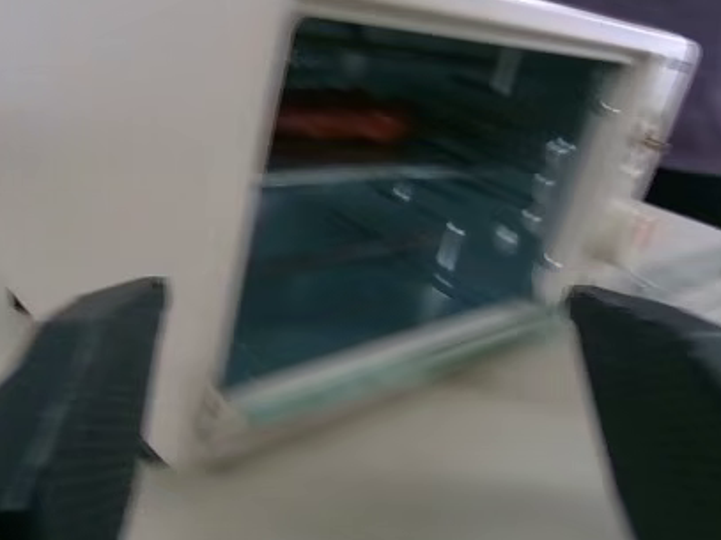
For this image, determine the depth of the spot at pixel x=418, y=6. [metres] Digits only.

0.235

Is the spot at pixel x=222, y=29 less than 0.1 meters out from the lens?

Nope.

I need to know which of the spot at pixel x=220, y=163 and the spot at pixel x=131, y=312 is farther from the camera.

spot at pixel x=220, y=163

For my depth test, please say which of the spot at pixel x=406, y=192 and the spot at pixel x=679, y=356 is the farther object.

spot at pixel x=406, y=192

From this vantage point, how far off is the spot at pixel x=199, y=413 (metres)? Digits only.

0.254

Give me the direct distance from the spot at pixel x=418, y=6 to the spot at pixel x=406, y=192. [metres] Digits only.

0.251

